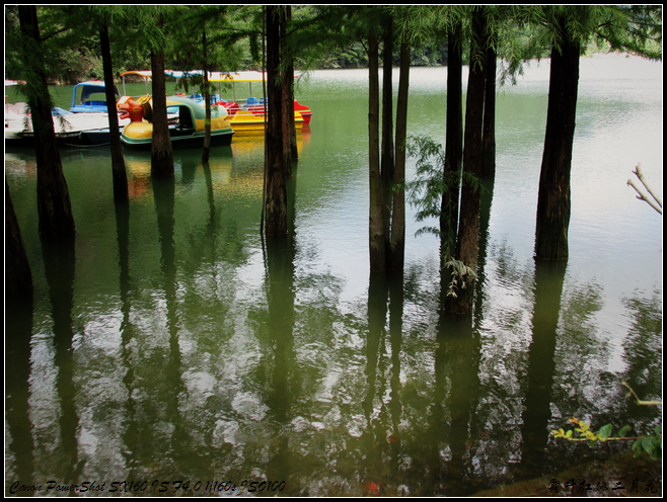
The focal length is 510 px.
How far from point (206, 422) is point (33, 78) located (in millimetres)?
6459

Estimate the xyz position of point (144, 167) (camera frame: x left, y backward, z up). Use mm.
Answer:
(7104, -19281, 3142)

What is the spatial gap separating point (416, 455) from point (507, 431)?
1.09 metres

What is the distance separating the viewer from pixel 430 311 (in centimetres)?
831

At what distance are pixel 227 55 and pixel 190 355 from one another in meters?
11.3

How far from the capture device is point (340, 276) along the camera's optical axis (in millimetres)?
9680

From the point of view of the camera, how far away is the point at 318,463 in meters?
5.01

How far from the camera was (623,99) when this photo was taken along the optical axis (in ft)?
111

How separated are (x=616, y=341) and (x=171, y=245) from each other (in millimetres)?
8726

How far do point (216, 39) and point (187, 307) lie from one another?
6.28 m

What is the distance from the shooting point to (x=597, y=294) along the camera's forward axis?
28.7 ft

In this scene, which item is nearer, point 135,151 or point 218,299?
point 218,299

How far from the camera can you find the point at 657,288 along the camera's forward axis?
29.1 feet

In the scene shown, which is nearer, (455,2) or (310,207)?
(455,2)

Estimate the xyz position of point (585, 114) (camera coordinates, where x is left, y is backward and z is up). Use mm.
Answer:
(-13829, -28172, 7485)

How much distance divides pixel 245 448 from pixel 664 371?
12.6 ft

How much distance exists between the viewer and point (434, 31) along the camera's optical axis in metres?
6.59

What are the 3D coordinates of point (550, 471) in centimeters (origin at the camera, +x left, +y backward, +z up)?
(-206, -486, -209)

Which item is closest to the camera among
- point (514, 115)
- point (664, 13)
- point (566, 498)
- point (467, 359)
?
point (664, 13)

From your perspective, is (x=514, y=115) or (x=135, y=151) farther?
(x=514, y=115)

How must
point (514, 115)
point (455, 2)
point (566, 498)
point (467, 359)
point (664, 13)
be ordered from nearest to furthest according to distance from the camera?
point (664, 13) < point (566, 498) < point (455, 2) < point (467, 359) < point (514, 115)

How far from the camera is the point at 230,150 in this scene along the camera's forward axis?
22781 millimetres

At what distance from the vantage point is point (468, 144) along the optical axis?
276 inches
